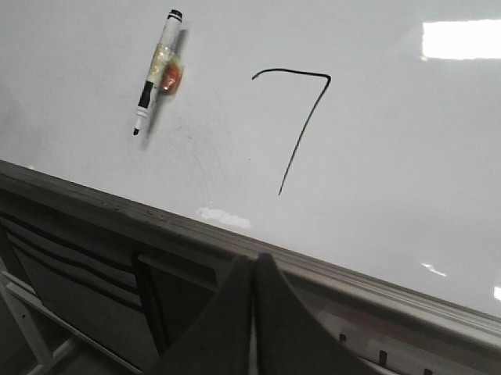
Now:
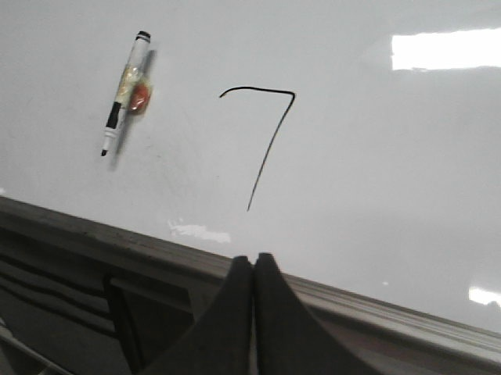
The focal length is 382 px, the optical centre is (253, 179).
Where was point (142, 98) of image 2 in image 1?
[173, 78]
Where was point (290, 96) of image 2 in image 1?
[326, 79]
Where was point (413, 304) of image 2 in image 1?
[446, 295]
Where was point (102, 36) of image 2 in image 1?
[135, 14]
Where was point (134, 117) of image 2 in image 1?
[165, 97]
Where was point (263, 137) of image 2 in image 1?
[296, 120]
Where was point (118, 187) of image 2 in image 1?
[149, 166]
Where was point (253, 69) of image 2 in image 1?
[287, 51]
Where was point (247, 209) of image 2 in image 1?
[279, 193]
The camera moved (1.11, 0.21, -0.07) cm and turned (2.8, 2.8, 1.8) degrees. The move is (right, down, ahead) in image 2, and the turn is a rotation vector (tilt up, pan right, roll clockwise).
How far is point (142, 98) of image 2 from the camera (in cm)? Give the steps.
Same point in image 1: (173, 78)
Lens distortion: small
Without the rotation = (173, 78) rotated by (-2.8, -2.8, -1.8) degrees = (151, 100)
Disparity in x = 151 - 142 = 9 px, too small to triangulate
Estimated depth ≈ 41.3 cm
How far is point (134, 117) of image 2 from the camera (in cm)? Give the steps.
Same point in image 1: (165, 97)
Lens distortion: small
Without the rotation = (165, 97) rotated by (-2.8, -2.8, -1.8) degrees = (144, 119)
Disparity in x = 144 - 134 = 10 px
Pixels from centre = 144 - 253 = -109 px
Depth = (focal length × move right - pixels from centre × move ahead) / disparity = (382 × 1.11 - (-109) × (-0.07)) / 10 = (424.02 - 7.63) / 10 = 416.39 / 10 = 41.6 cm
